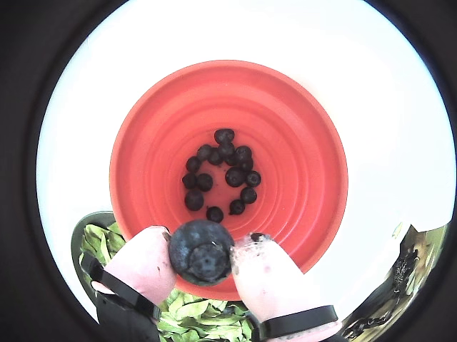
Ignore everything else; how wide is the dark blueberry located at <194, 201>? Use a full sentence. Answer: Side to side, the width of the dark blueberry located at <194, 201> is about 0.6 inches.
